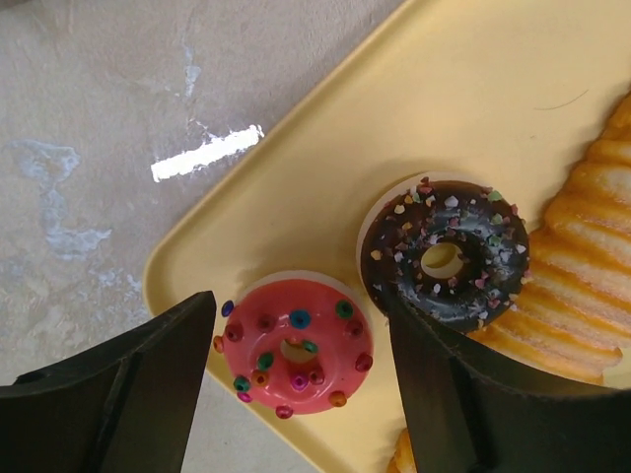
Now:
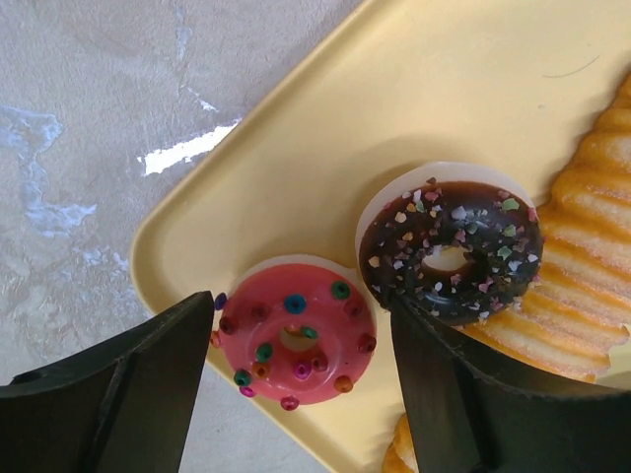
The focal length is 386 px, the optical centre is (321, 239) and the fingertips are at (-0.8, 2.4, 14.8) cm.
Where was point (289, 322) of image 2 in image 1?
[291, 335]
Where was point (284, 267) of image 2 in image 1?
[289, 282]
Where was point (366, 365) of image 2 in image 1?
[361, 382]
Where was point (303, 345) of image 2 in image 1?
[302, 358]
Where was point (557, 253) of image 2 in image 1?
[549, 278]
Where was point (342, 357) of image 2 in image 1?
[339, 372]
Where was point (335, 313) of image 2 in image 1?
[336, 331]
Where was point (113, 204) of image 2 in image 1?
[127, 229]
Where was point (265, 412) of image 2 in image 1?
[267, 423]
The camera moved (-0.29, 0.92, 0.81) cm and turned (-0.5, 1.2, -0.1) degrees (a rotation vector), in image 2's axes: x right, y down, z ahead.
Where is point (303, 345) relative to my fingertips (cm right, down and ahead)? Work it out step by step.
In image 1: (302, 358)
Lens distortion: small
Corrected for the turn = (302, 358) rotated by (0.5, -1.2, 0.1) degrees = (294, 354)
Shift in x = 294 - 303 = -9 px, too small to triangulate
Estimated depth ~ 15.2 cm
Right of the camera = (x - centre x) * depth / focal length = (303 - 321) * 15.2 / 386 = -0.7 cm
Down from the camera = (y - centre y) * depth / focal length = (345 - 239) * 15.2 / 386 = 4.2 cm
From the fingertips = (right, down, depth) - fingertips = (-0.7, 4.2, 15.2) - (-0.8, 2.4, 14.8) = (0.1, 1.8, 0.4) cm
If I closed now, would that point be between the fingertips? maybe
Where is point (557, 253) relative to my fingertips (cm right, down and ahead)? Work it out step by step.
In image 1: (549, 278)
Lens distortion: small
Corrected for the turn = (549, 278) rotated by (0.5, -1.2, 0.1) degrees = (538, 275)
Shift in y = 275 - 253 = 22 px
Pixels from centre = 275 - 239 = 36 px
Depth = (focal length * move down - pixels from centre * move ahead) / shift = (386 * 0.92 - 36 * 0.81) / 22 = (355.12 - 29.16) / 22 = 325.96 / 22 = 14.8 cm
Right of the camera ~ 9.2 cm
Down from the camera ~ 0.5 cm
From the fingertips = (right, down, depth) - fingertips = (9.2, 0.5, 14.8) - (-0.8, 2.4, 14.8) = (10.0, -1.9, 0.0) cm
If I closed now, would that point be between the fingertips? no
